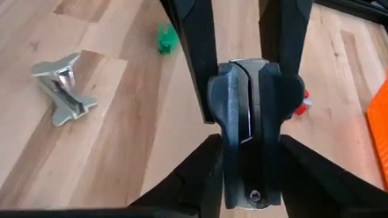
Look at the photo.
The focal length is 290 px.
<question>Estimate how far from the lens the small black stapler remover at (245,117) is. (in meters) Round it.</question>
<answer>0.10 m</answer>
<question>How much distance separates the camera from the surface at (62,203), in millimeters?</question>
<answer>205 mm</answer>
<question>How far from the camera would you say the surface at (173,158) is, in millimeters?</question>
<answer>238 mm</answer>
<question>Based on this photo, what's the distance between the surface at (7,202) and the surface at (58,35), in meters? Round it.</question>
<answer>0.16 m</answer>
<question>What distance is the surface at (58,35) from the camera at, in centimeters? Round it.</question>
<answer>29 cm</answer>
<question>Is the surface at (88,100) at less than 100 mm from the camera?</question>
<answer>nope</answer>
